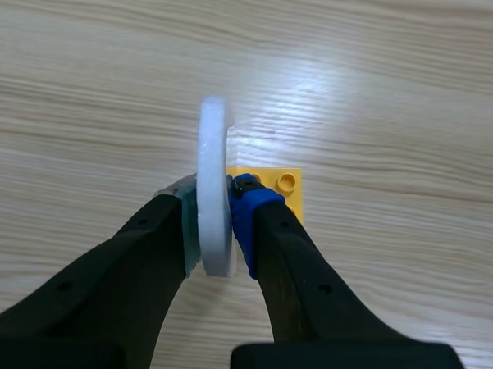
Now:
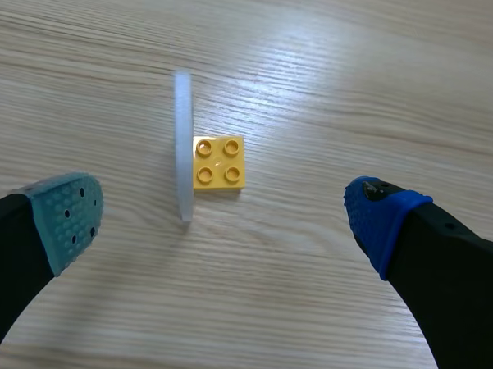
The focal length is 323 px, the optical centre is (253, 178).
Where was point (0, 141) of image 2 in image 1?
[0, 216]
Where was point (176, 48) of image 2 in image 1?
[188, 108]
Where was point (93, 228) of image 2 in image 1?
on the gripper
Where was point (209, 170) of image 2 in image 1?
moved
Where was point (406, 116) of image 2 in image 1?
[437, 170]
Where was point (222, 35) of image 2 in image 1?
[235, 92]
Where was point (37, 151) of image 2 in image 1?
[39, 225]
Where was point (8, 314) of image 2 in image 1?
on the gripper
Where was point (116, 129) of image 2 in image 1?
[124, 198]
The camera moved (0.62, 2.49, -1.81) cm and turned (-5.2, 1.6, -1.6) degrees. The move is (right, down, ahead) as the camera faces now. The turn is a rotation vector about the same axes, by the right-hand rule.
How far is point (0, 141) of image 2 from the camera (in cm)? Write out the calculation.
Same point in image 1: (0, 216)
Lens distortion: too large to triangulate
Depth by eye ~ 20.4 cm
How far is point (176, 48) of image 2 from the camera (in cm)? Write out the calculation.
Same point in image 1: (188, 108)
Lens distortion: small
Without the rotation = (188, 108) rotated by (5.2, -1.6, 1.6) degrees = (179, 74)
Disparity in y = 74 - 48 = 26 px
Pixels from centre = 74 - 178 = -104 px
Depth = (focal length * move down - pixels from centre * move ahead) / disparity = (323 * 2.49 - (-104) * (-1.81)) / 26 = (804.27 - 188.24) / 26 = 616.03 / 26 = 23.7 cm
